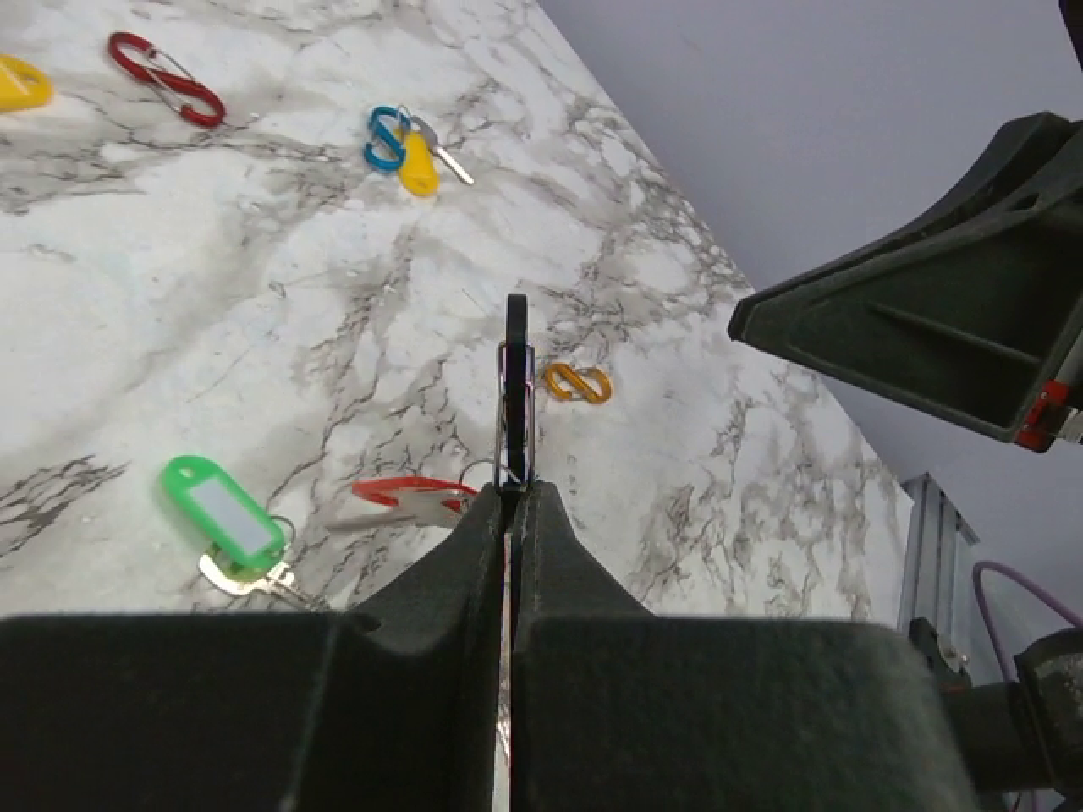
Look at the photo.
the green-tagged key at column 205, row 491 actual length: 48 millimetres
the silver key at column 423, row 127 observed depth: 408 millimetres
